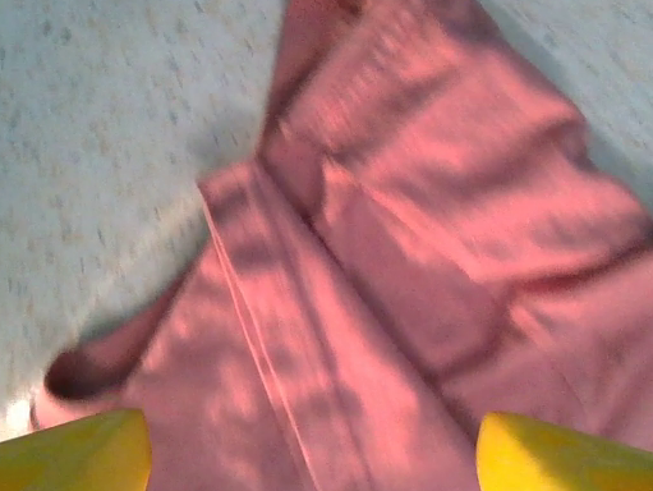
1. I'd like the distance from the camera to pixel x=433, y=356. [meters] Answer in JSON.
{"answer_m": 0.214}
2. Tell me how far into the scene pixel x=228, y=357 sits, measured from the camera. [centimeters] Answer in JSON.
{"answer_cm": 18.9}
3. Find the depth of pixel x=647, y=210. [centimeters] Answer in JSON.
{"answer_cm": 23.5}
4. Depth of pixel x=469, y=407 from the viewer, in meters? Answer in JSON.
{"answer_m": 0.218}
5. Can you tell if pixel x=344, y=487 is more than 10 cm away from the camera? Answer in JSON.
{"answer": true}
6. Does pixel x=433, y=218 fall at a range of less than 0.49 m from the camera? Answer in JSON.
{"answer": true}
